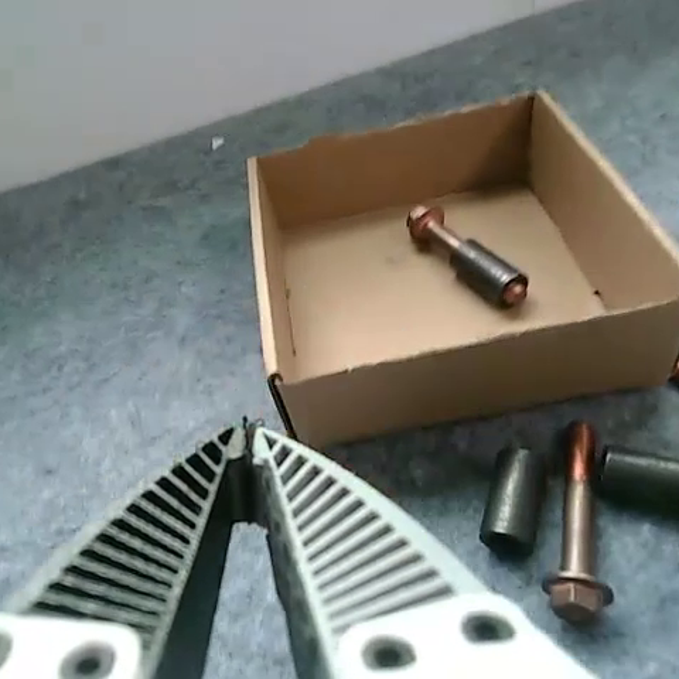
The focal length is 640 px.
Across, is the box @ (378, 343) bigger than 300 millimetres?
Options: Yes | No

No

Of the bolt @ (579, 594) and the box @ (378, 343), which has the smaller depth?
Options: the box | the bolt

the bolt

